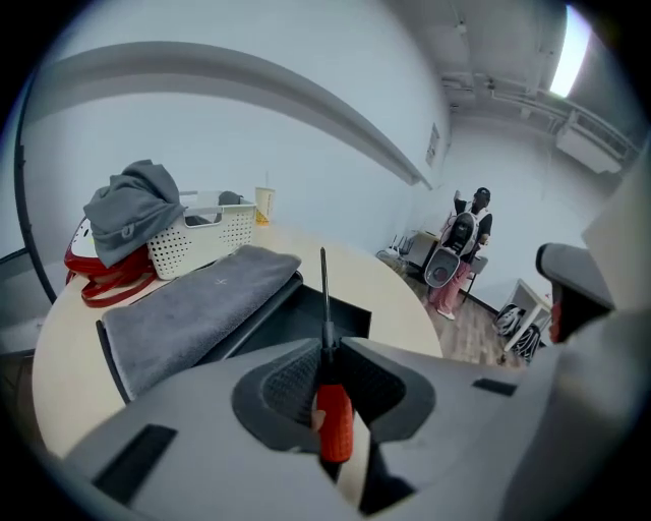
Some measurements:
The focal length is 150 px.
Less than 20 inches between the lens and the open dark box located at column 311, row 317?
yes
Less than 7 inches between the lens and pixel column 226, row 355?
yes
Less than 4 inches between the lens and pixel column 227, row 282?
no
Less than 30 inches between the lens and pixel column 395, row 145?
no
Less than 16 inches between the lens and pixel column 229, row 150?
no
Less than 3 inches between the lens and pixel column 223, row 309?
no
